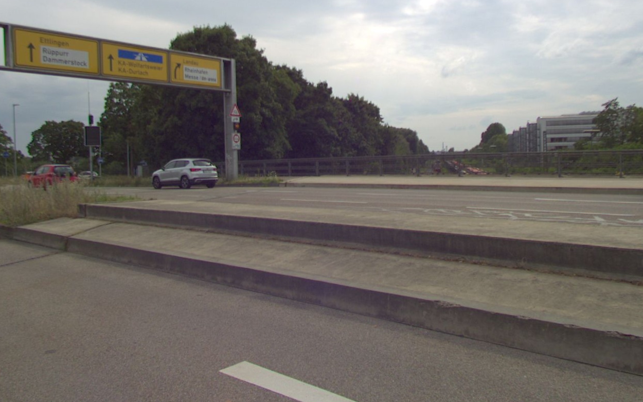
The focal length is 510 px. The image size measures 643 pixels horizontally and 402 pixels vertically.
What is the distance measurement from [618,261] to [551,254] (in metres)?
0.60

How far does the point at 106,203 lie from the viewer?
48.0 feet

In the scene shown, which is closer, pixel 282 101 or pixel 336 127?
pixel 282 101

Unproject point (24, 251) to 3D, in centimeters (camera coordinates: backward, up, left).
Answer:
(-1067, -101, 616)

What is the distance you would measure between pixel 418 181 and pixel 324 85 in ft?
111

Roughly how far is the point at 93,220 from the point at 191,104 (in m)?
27.3

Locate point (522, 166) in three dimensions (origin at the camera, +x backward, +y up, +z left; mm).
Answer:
(-22199, 1468, -8678)

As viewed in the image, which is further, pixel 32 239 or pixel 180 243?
pixel 32 239

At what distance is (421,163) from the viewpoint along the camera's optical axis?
2544 centimetres

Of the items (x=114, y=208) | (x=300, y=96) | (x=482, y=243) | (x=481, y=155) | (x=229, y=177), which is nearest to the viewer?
(x=482, y=243)

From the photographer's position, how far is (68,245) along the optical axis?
9694 mm

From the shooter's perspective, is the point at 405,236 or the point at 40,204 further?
the point at 40,204

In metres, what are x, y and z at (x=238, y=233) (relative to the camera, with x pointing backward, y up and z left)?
(-8.64, -0.52, 1.38)

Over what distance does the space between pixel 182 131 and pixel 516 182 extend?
86.0ft

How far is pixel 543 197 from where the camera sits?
15943mm

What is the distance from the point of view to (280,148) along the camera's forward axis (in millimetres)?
47624

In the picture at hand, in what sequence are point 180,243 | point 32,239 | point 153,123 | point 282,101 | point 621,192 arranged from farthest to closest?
1. point 282,101
2. point 153,123
3. point 621,192
4. point 32,239
5. point 180,243

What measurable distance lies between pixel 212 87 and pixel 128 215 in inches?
714

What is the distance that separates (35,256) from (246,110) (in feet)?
104

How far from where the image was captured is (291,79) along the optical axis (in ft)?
185

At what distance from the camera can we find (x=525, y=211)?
37.9 feet

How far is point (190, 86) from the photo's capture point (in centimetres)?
2667

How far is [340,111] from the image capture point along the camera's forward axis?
6879cm
